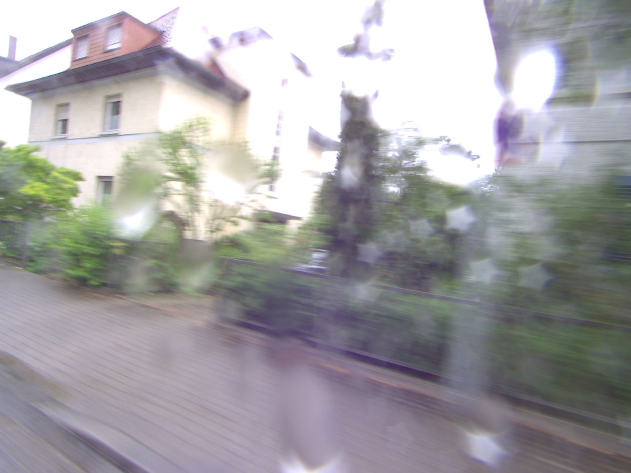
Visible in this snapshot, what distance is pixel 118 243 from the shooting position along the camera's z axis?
7.04 meters

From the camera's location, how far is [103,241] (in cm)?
716

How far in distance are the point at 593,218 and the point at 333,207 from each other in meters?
3.10

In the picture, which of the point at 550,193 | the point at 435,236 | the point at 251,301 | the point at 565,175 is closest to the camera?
the point at 251,301

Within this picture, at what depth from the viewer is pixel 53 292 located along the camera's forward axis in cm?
704

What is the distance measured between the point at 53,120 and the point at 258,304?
53.5 ft

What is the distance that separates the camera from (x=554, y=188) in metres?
6.43

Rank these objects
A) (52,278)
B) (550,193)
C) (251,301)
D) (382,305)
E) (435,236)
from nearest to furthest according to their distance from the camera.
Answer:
(382,305)
(251,301)
(550,193)
(52,278)
(435,236)

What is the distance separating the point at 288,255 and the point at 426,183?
4.51m

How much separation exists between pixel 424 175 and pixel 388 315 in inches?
216

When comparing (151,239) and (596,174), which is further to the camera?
(151,239)

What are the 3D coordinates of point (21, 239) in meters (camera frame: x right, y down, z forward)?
(-6.77, 0.06, 8.95)

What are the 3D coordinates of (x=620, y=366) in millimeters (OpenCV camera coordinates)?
(2622, 1076, 3316)

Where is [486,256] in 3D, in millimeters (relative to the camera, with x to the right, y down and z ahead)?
(1541, 173, 3512)

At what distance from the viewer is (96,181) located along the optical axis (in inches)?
573

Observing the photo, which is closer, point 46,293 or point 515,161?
point 515,161

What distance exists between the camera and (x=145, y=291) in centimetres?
763

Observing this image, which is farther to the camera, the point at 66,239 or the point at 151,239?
the point at 151,239

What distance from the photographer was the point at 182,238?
849 cm

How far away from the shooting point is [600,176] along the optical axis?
6.56m

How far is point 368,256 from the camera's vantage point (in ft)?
18.6

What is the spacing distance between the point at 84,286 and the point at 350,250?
517 cm

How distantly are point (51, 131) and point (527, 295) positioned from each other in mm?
18591
